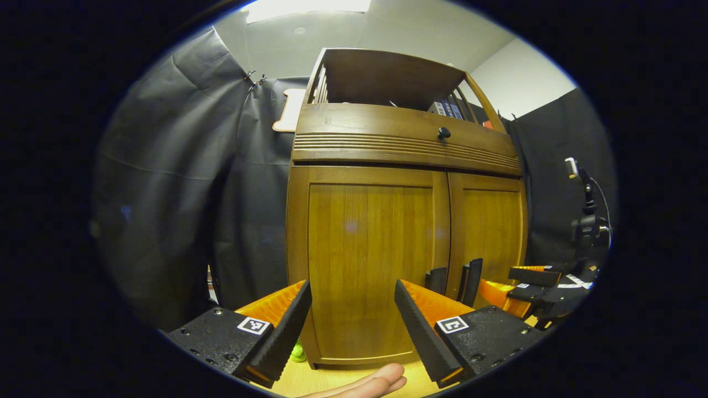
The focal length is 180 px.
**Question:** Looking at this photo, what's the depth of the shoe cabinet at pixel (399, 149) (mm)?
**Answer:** It's 297 millimeters away.

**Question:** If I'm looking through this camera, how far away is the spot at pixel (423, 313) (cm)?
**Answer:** 8.6 centimeters, roughly.

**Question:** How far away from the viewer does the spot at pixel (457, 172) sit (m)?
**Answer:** 0.308 meters.

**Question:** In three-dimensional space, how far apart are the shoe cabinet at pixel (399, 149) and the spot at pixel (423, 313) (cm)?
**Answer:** Just about 28.5 centimeters.

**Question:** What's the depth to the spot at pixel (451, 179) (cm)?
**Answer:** 29.6 centimeters from the camera.

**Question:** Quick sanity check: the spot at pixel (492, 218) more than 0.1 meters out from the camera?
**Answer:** Yes.

